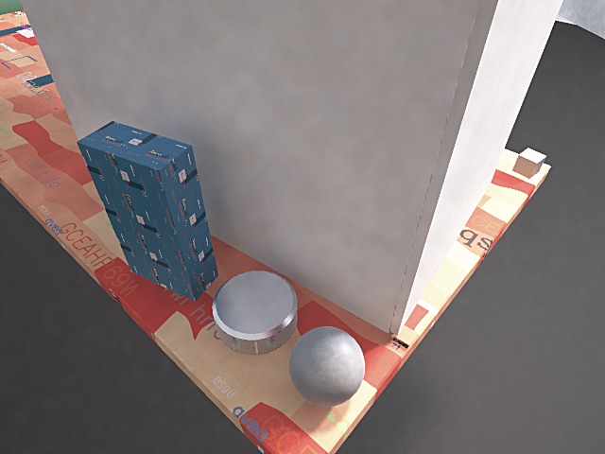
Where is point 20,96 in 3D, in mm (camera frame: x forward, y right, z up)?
(809, -557, 257)

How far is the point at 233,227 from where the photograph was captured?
0.484 meters

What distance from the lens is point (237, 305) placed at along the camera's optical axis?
405 mm

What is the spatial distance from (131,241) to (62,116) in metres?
0.466

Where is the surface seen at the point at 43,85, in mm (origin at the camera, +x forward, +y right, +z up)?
(847, -535, 292)

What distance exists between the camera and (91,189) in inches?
23.42

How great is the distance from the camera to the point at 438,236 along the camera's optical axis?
0.376 metres

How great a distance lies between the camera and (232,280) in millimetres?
428

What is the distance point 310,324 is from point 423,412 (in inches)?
39.12

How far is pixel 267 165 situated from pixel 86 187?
35.5 cm

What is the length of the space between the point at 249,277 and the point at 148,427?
3.335ft

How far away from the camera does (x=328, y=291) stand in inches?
17.49

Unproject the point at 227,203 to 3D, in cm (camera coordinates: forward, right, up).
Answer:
(46.3, -8.5, 2.6)

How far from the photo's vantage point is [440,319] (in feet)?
4.862

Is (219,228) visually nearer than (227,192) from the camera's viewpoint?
No

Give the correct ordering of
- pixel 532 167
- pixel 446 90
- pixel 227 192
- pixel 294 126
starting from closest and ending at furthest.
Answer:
1. pixel 446 90
2. pixel 294 126
3. pixel 227 192
4. pixel 532 167

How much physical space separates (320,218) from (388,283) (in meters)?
0.086

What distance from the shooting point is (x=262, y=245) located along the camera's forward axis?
18.50 inches

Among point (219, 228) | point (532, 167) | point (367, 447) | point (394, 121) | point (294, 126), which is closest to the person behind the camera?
point (394, 121)

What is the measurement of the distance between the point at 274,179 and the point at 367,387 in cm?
21.3

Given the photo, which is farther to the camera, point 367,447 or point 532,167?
point 367,447

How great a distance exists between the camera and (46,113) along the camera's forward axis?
75.9 centimetres

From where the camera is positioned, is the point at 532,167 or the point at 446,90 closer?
the point at 446,90
